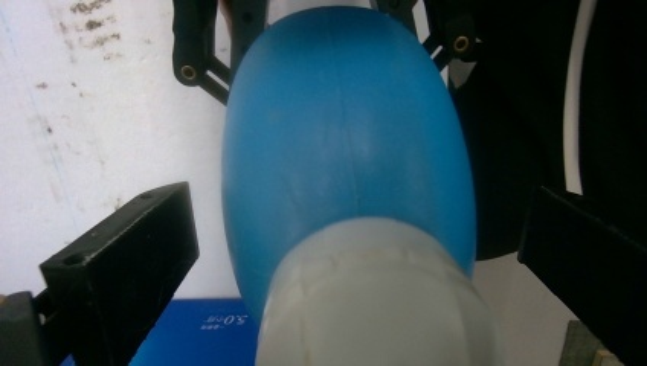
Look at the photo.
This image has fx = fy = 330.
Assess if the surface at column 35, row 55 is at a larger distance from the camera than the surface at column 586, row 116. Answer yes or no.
no
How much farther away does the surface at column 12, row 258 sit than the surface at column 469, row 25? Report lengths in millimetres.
171 millimetres
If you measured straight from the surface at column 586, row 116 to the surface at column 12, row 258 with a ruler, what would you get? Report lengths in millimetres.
519 millimetres
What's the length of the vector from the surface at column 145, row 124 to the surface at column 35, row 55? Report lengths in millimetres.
85 millimetres
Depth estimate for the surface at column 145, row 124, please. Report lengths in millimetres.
243 millimetres
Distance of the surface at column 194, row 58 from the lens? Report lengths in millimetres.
113 millimetres
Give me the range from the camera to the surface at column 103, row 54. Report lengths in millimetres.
229 millimetres
